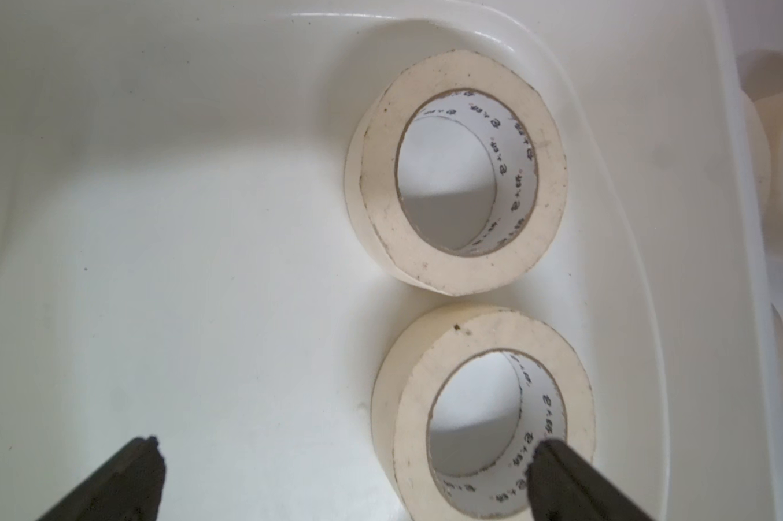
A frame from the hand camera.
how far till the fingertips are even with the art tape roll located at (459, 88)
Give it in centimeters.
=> 14 centimeters
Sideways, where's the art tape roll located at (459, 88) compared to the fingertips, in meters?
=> Right: 0.06 meters
